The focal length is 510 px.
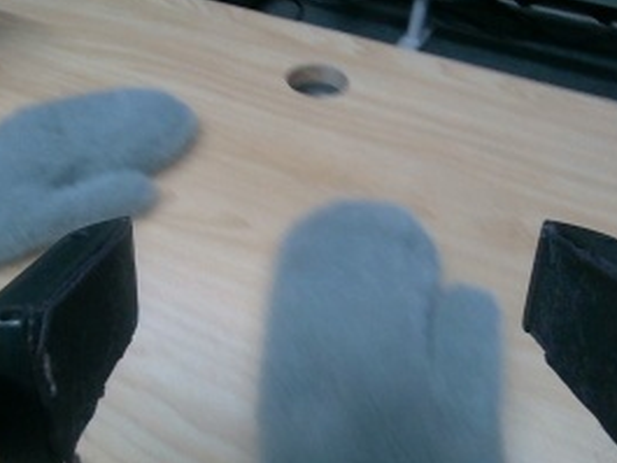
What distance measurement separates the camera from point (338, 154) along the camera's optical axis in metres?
0.345

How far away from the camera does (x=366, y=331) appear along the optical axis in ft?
0.705

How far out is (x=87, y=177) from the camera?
0.282 metres

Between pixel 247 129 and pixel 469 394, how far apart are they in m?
0.230

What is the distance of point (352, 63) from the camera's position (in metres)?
0.429

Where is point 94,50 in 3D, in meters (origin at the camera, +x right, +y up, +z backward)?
(-0.183, 0.155, -0.419)

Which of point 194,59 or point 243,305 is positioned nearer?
point 243,305

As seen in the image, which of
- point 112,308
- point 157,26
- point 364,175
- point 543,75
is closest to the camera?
point 112,308

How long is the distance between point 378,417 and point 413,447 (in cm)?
1.6

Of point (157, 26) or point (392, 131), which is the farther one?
point (157, 26)

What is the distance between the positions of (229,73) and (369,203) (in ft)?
0.656

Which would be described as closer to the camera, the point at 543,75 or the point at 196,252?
the point at 196,252

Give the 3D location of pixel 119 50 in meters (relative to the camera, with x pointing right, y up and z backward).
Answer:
(-0.162, 0.156, -0.422)

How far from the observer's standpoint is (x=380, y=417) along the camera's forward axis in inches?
7.63

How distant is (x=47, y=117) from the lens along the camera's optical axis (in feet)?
0.980

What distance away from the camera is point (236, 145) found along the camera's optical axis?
34.4 centimetres

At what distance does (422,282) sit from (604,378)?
0.530 feet

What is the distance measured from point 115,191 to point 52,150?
47 mm

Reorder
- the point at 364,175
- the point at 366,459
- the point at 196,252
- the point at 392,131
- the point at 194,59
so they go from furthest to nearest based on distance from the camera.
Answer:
the point at 194,59 > the point at 392,131 > the point at 364,175 > the point at 196,252 > the point at 366,459

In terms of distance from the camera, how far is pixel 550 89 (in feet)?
1.369

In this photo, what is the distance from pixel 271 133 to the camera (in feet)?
1.168

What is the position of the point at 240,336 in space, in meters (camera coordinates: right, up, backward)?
(-0.033, -0.051, -0.246)

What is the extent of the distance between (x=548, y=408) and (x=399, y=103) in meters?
0.241
